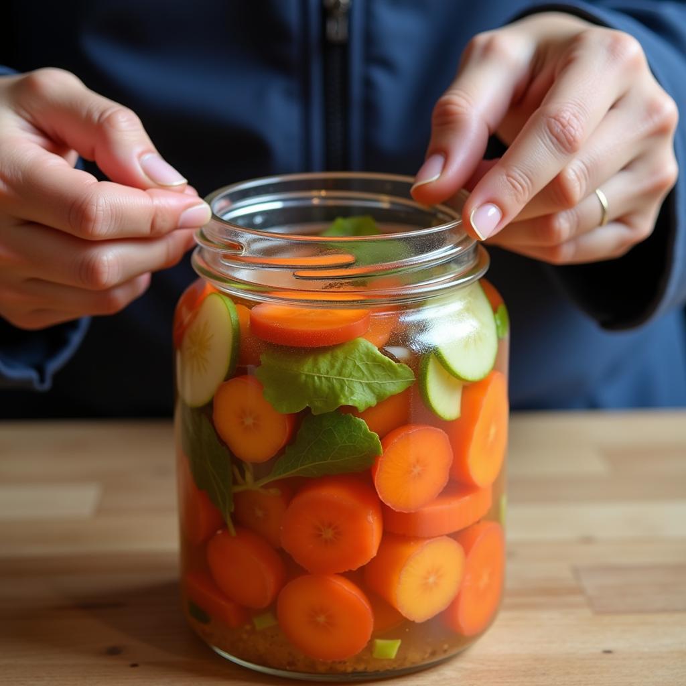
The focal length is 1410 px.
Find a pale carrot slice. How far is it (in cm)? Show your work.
Location: (480, 431)
Edge pixels: (472, 484), (491, 372)
Size in the image = sqrt((491 - 472)**2 + (484 - 372)**2) = 114 px
True size ~ 3.6 cm
Depth = focal length * true size / size in the image = 1410 * 3.6 / 114 = 44.5 cm
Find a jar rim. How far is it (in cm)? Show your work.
Location: (330, 256)
Edge pixels: (196, 233), (482, 248)
Size in the image = sqrt((482 - 196)**2 + (248 - 233)**2) = 286 px
True size ~ 9.0 cm
Depth = focal length * true size / size in the image = 1410 * 9.0 / 286 = 44.4 cm
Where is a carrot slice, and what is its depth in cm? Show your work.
Location: (307, 324)
Edge pixels: (250, 323), (368, 325)
Size in the image = sqrt((368 - 250)**2 + (325 - 323)**2) = 118 px
True size ~ 3.5 cm
Depth = focal length * true size / size in the image = 1410 * 3.5 / 118 = 41.8 cm
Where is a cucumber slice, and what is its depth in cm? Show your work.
Location: (208, 350)
Edge pixels: (190, 406), (224, 295)
Size in the image = sqrt((224 - 190)**2 + (406 - 295)**2) = 116 px
True size ~ 3.6 cm
Depth = focal length * true size / size in the image = 1410 * 3.6 / 116 = 43.8 cm
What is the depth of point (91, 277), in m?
0.46
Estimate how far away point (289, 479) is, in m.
0.42
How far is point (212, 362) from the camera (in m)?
0.44
